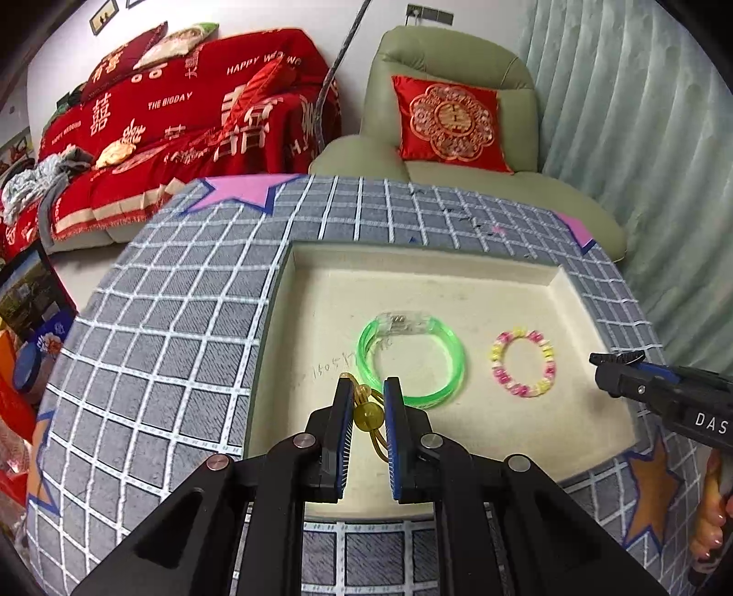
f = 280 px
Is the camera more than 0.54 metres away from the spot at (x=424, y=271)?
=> No
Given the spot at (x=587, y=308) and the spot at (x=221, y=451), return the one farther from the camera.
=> spot at (x=587, y=308)
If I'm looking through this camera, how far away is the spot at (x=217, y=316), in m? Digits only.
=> 0.219
